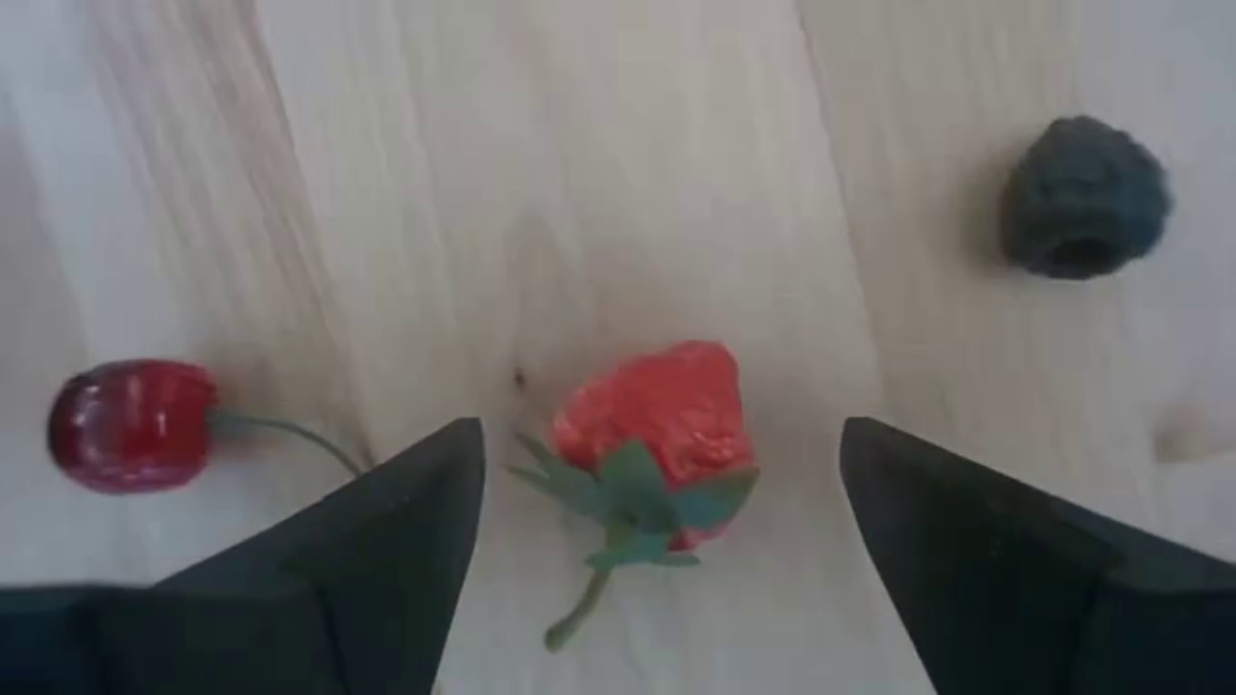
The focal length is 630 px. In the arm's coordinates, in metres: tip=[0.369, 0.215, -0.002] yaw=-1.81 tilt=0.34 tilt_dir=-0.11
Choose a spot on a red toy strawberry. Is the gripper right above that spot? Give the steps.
Red toy strawberry: at (647, 443)
Going straight down, the gripper lands at: (679, 454)
Gap right in the image ≈ -0.006 m
Gap up in the image ≈ 0.006 m
Image right, in the arm's axes = (cos(yaw), sin(yaw)) = (cos(-1.81), sin(-1.81)) = (-0.237, -0.972)
Image up, in the arm's axes = (-sin(yaw), cos(yaw)) = (0.972, -0.237)
Move = gap right × image right + gap up × image up = -0.006 × (-0.237, -0.972) + 0.006 × (0.972, -0.237) = (0.007, 0.004) m
Target = tip + move = (0.369, 0.215) + (0.007, 0.004) = (0.376, 0.219) m
Length of the move = √(0.007² + 0.004²) = 0.008 m
Lined up (within 0.02 m)? 0.008 < 0.02, so yes
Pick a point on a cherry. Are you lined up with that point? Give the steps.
Cherry: at (134, 425)
Going straight down, the gripper lands at: (679, 454)
Gap right in the image ≈ -0.087 m
Gap up in the image ≈ 0.007 m
Image right, in the arm's axes = (cos(yaw), sin(yaw)) = (cos(-1.81), sin(-1.81)) = (-0.237, -0.972)
Image up, in the arm's axes = (-sin(yaw), cos(yaw)) = (0.972, -0.237)
Move = gap right × image right + gap up × image up = -0.087 × (-0.237, -0.972) + 0.007 × (0.972, -0.237) = (0.027, 0.083) m
Target = tip + move = (0.369, 0.215) + (0.027, 0.083) = (0.396, 0.298) m
Length of the move = √(0.027² + 0.083²) = 0.087 m
Lined up (within 0.02 m)? 0.087 ≥ 0.02, so no
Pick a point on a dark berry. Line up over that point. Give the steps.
Dark berry: at (1086, 194)
Going straight down, the gripper lands at: (679, 454)
Gap right in the image ≈ 0.063 m
Gap up in the image ≈ 0.044 m
Image right, in the arm's axes = (cos(yaw), sin(yaw)) = (cos(-1.81), sin(-1.81)) = (-0.237, -0.972)
Image up, in the arm's axes = (-sin(yaw), cos(yaw)) = (0.972, -0.237)
Move = gap right × image right + gap up × image up = 0.063 × (-0.237, -0.972) + 0.044 × (0.972, -0.237) = (0.028, -0.072) m
Target = tip + move = (0.369, 0.215) + (0.028, -0.072) = (0.397, 0.143) m
Length of the move = √(0.028² + (-0.072)²) = 0.077 m
Lined up before the move (within 0.02 m)? 0.077 ≥ 0.02, so no
